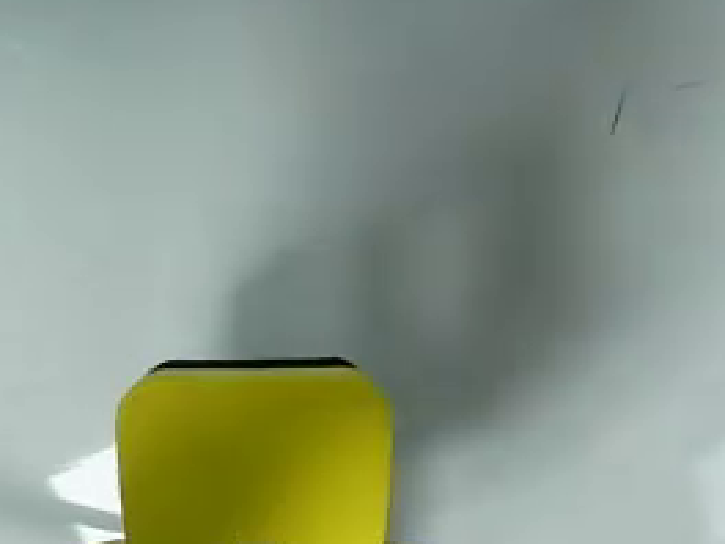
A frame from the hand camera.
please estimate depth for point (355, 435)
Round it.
0.09 metres

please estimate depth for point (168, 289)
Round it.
0.16 metres

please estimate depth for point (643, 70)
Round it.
0.18 metres

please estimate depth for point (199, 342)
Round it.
0.16 metres

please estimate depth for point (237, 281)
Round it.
0.16 metres

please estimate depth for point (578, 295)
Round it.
0.17 metres

